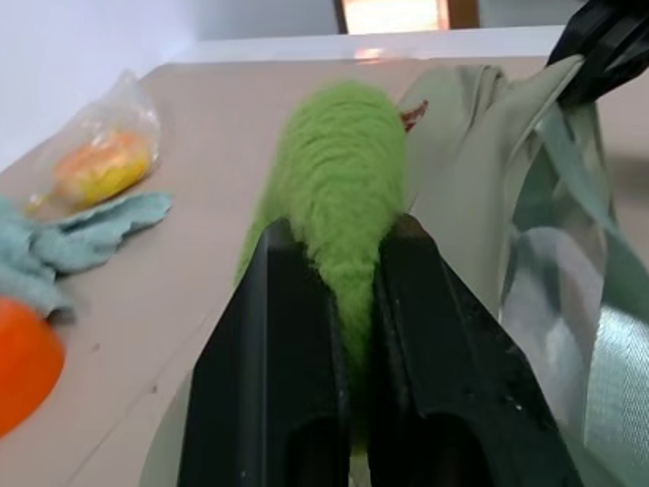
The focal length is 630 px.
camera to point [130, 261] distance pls Approximately 18.8 in
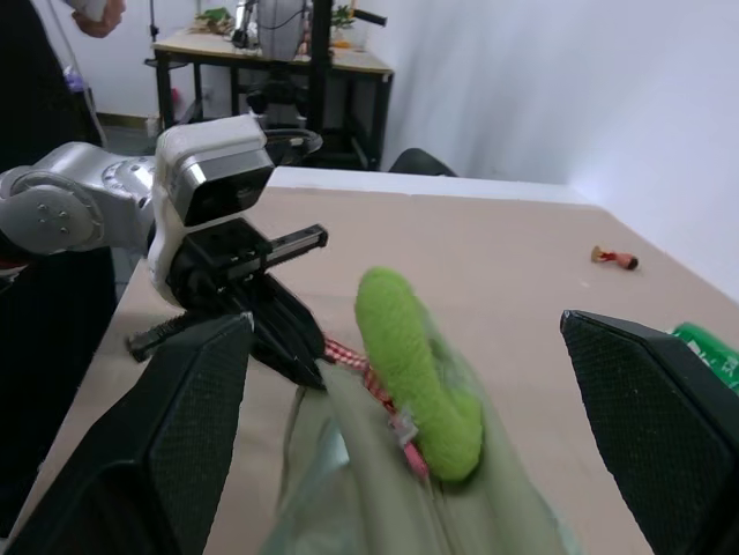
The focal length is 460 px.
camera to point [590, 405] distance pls Approximately 3.7 in
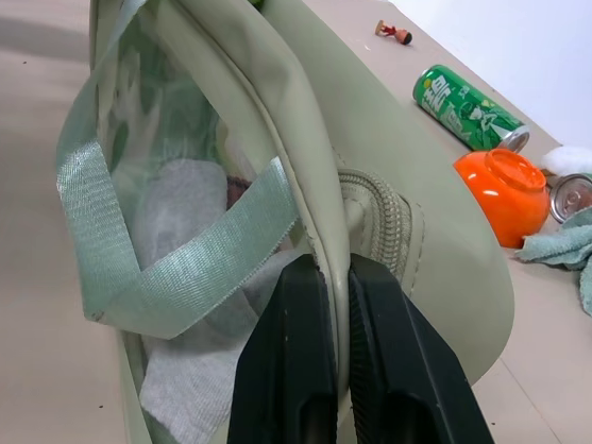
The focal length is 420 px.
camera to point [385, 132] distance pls Approximately 4.9 in
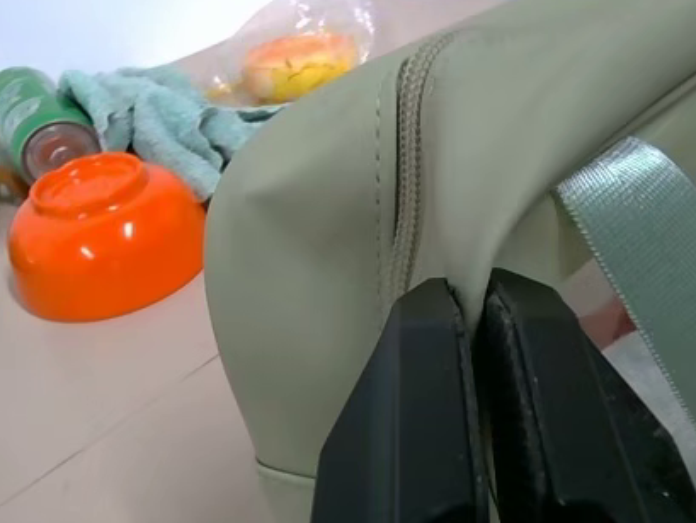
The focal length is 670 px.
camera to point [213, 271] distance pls Approximately 5.3 in
